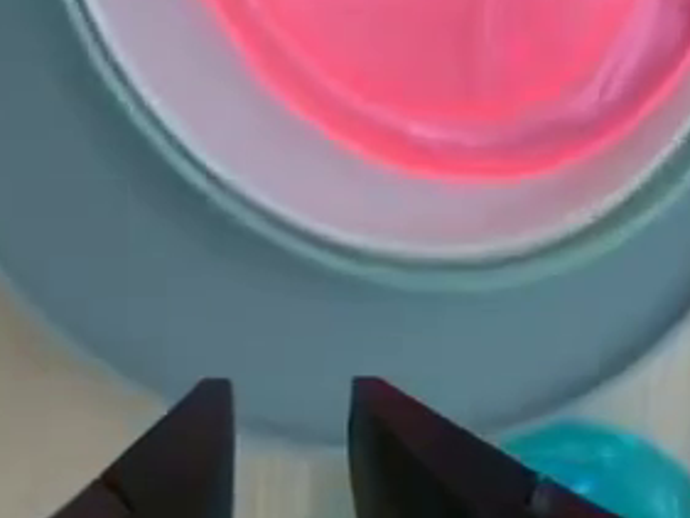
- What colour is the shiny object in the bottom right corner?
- It is a bright turquoise blue.
- Guess how far point 165,170 is from the lens. Roughly is fine. Write numbers in words.
- One hundred ninety-one millimetres.
- Check whether the distance from the camera to point 475,394 is below 150 millimetres.
- No.
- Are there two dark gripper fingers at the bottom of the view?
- Yes, two dark gripper fingers reach in from the bottom edge.
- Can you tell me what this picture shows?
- A gripper hovers by a stack of round dishes, with a shiny pink one on top of a pale one and a wide blue-grey one beneath, while a shiny turquoise object sits at the lower right on a light surface.
- If I'm looking through this camera, how far away is the large grey plate at 79,224? Roughly is fine. Write numbers in words.
- One hundred eighty-three millimetres.
- depth of point 394,352
Roughly is fine. Write numbers in words.
- Two hundred twenty-five millimetres.
